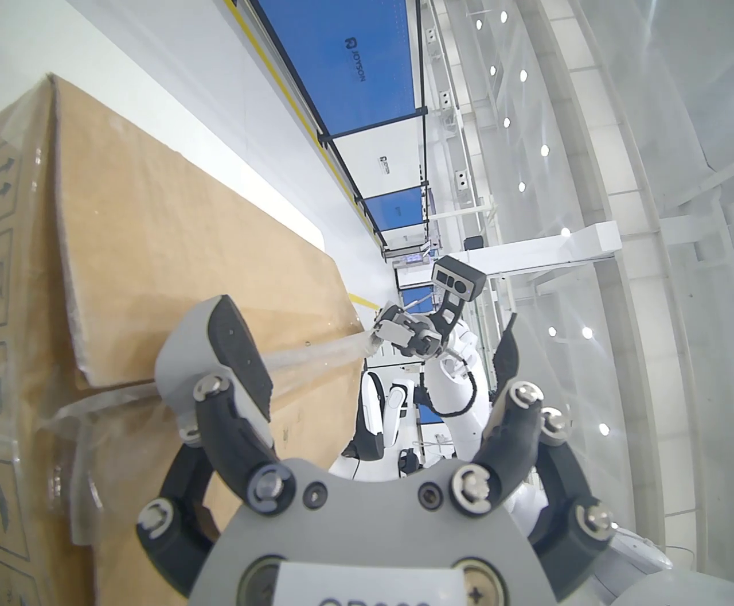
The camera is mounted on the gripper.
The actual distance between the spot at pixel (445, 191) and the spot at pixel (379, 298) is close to 3.11 m.
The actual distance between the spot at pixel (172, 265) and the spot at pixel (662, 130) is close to 6.26 m.
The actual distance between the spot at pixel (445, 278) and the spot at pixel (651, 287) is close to 6.03 m.
